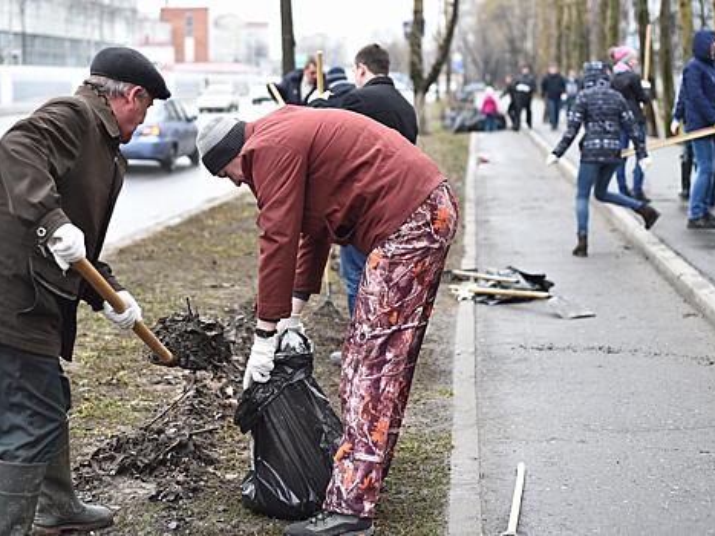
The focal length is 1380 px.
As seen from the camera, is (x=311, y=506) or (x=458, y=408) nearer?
(x=311, y=506)

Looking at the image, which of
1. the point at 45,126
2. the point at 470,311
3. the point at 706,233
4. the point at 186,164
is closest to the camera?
the point at 45,126

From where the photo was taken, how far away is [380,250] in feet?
16.4

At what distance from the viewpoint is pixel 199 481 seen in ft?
18.7

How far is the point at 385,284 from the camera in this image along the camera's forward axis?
500cm

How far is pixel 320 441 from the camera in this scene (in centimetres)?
540

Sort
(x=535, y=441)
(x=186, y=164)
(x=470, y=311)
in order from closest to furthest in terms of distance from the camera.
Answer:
(x=535, y=441) < (x=470, y=311) < (x=186, y=164)

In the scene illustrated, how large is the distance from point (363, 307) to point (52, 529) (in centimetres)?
142

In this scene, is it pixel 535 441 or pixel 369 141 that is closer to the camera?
pixel 369 141

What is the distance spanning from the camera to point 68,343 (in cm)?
500

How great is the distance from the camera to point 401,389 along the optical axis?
5142mm

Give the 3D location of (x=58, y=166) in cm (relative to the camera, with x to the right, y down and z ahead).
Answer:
(-99, -34, 455)

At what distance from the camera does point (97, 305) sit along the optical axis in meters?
5.06

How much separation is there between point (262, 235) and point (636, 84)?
38.8ft

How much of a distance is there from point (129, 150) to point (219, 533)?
2061cm

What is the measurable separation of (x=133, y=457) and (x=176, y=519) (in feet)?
2.30

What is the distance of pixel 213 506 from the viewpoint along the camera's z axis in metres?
5.44

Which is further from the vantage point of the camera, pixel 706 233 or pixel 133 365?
pixel 706 233

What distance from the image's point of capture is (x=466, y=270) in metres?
12.1

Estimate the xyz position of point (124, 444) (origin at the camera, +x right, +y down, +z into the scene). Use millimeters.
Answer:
(-1017, 773, 6026)

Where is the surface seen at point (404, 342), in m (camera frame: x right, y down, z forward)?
(0.17, 0.27, 5.08)

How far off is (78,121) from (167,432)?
6.35 ft

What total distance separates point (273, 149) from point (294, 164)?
0.09 m
